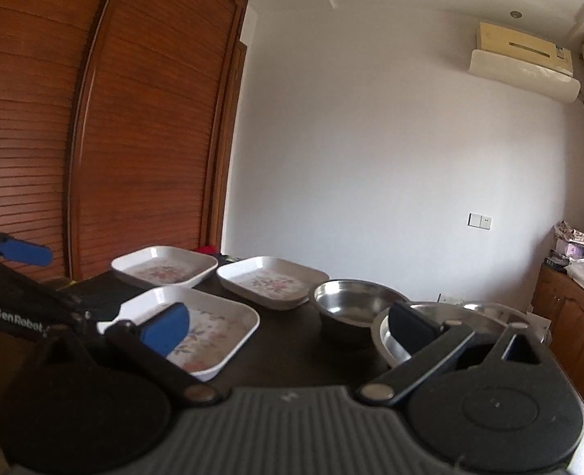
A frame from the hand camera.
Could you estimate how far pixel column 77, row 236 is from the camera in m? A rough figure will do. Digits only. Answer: 0.7
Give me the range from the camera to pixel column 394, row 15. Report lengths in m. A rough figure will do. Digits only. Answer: 1.6
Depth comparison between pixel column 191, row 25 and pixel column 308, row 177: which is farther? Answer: pixel column 308, row 177
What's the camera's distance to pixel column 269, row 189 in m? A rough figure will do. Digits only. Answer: 2.2
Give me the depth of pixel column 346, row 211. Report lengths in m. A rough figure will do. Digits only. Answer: 2.0
